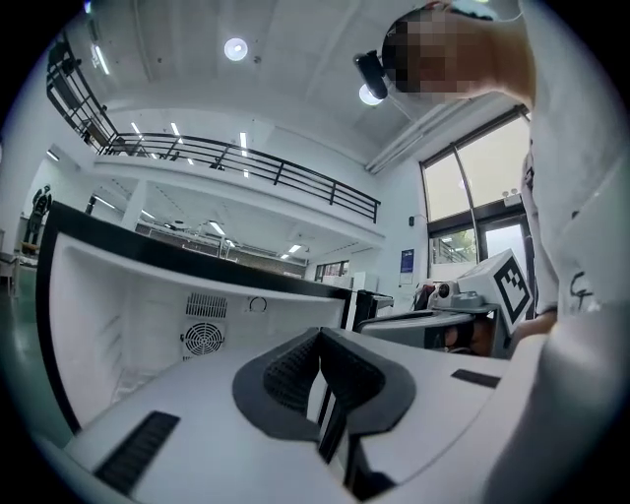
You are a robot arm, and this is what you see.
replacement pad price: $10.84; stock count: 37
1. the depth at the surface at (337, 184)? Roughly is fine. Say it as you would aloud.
Three hundred nine centimetres
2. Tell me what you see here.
I see my black and white gripper in front of a dark-edged white compartment with a round vent, with a person whose face is blurred on the right and a railed balcony above.
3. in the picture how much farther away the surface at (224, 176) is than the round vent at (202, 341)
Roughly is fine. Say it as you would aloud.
One hundred eighty-one centimetres
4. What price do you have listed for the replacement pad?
$10.84
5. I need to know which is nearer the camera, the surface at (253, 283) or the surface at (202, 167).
The surface at (253, 283)
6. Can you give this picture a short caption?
A gripper beside an open white compartment in a bright, high-ceilinged room with an upper railing.
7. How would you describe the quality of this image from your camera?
It is a wide fisheye view with curved distortion and dark corners, though the room is well lit.
